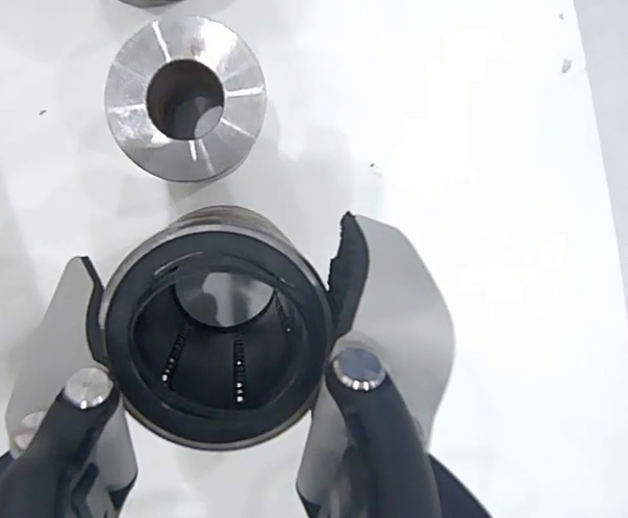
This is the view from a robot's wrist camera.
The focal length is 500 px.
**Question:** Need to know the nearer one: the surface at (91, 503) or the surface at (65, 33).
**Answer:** The surface at (91, 503).

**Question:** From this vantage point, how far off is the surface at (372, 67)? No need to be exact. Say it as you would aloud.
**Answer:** One hundred sixty-five millimetres.

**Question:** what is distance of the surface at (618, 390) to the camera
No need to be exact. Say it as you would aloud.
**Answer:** One hundred ninety-four millimetres.

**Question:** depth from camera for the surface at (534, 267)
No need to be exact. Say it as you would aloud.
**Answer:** One hundred eighty-two millimetres.

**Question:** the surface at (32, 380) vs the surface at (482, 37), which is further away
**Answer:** The surface at (482, 37).

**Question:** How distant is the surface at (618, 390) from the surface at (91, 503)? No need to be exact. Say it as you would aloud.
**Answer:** One hundred ninety millimetres.

